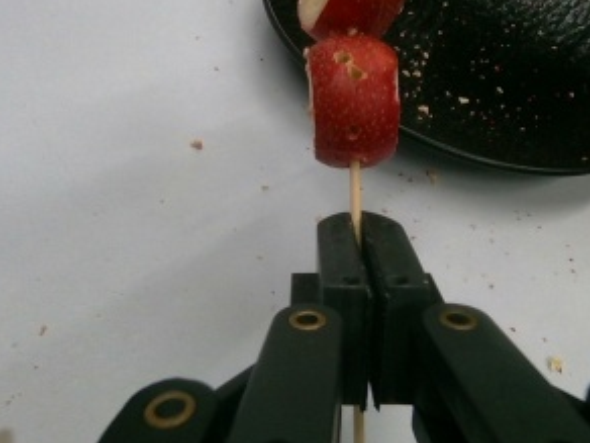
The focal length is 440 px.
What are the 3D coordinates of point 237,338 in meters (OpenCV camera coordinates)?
(-0.017, 0.035, 0.133)

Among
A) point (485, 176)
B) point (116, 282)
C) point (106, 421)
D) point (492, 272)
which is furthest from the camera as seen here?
point (485, 176)

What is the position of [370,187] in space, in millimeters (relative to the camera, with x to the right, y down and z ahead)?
(31, -14, 176)

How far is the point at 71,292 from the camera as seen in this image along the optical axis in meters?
0.13

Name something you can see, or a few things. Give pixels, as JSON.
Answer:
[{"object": "skewer", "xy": [352, 193]}]

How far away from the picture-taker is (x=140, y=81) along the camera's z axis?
0.19 metres

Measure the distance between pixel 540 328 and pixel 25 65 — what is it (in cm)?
22.4

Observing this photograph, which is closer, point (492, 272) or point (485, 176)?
point (492, 272)

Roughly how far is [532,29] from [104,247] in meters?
0.26

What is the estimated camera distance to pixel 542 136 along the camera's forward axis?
0.19 metres

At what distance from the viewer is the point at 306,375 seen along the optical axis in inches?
2.34

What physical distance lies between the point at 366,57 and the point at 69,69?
0.15m

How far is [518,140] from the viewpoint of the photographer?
0.607 ft

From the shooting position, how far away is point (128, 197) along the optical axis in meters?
0.15

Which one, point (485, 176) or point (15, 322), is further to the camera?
point (485, 176)

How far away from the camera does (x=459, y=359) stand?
6.1cm

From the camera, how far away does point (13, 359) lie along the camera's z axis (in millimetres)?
120

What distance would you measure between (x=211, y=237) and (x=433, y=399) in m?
0.10
